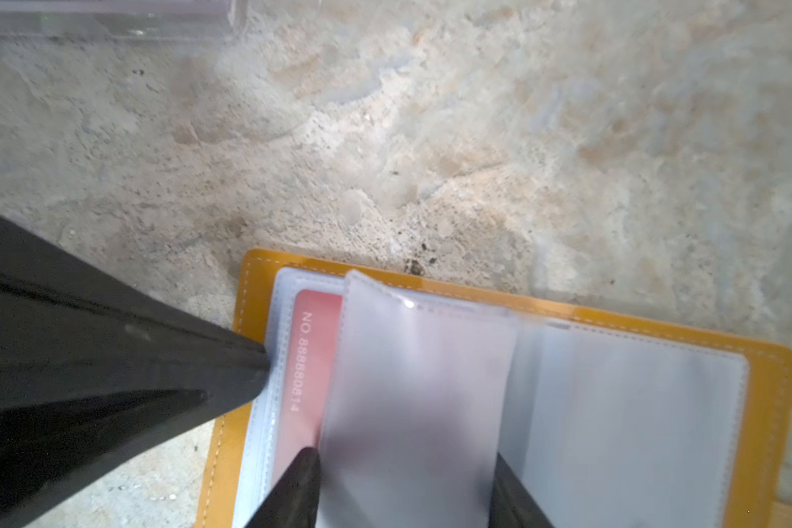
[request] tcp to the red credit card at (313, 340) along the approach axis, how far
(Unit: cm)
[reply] 2 centimeters.
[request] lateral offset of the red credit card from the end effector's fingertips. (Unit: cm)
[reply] Left 2 centimeters.
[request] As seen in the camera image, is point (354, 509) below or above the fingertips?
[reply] Below.
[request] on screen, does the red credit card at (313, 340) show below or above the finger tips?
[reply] Above.
